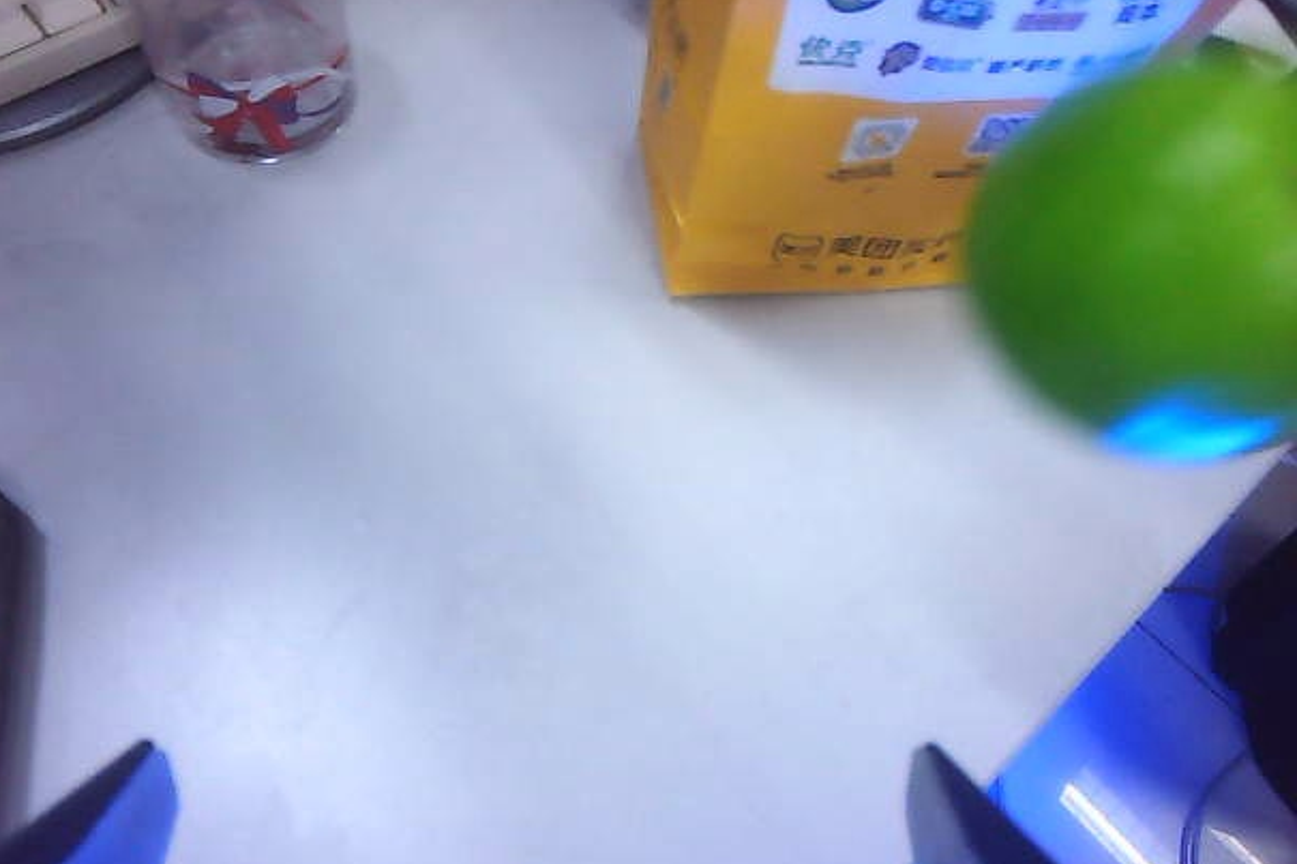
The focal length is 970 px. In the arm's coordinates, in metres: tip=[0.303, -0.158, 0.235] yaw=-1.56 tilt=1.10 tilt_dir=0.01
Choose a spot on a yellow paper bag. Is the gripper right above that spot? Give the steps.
Yellow paper bag: pixel (935, 63)
Going straight down, the gripper lands: below the picture
Gap right in the picture ≈ 0.092 m
Gap up in the picture ≈ 0.203 m
Picture right, in the arm's axes = (cos(yaw), sin(yaw)) = (cos(-1.56), sin(-1.56)) = (0.011, -1.000)
Picture up, in the arm's axes = (-sin(yaw), cos(yaw)) = (1.000, 0.011)
Move = gap right × picture right + gap up × picture up = 0.092 × (0.011, -1.000) + 0.203 × (1.000, 0.011) = (0.204, -0.090) m
Target = tip + move = (0.303, -0.158) + (0.204, -0.090) = (0.507, -0.248) m
Distance to move = √(0.204² + (-0.090)²) = 0.223 m
Lined up (within 0.02 m)? 0.223 ≥ 0.02, so no
